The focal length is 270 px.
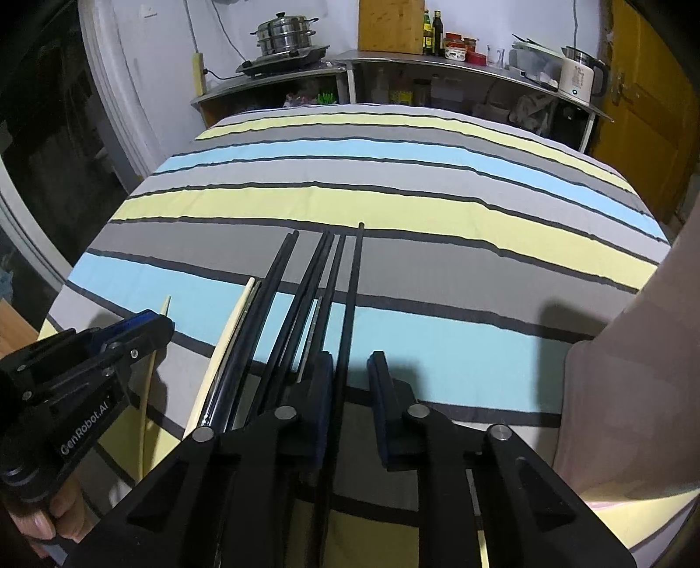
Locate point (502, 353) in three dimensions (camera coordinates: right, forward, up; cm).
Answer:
(8.0, 12.1, -3.1)

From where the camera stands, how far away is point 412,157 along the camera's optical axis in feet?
0.77

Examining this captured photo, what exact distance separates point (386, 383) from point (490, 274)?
102 millimetres

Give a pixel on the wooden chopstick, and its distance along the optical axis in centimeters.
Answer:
[165, 304], 16.2 centimeters

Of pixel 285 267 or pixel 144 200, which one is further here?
pixel 144 200

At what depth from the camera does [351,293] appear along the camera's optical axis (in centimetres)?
15.1

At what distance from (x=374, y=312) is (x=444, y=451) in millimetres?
90

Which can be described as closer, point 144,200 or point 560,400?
point 560,400

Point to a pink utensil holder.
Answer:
(635, 372)

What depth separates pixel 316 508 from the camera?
9.0 cm

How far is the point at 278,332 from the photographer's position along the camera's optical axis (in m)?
0.14

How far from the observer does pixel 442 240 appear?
0.548 ft

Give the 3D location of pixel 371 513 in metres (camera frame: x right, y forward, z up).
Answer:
(0.010, 0.086, -0.095)

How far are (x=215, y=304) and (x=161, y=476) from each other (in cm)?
12.4

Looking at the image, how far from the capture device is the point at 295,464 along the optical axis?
0.211ft

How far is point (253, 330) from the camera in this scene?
0.470 ft

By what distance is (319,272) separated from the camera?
0.16m

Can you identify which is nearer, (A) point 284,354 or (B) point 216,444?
(B) point 216,444

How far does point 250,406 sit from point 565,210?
0.29 meters
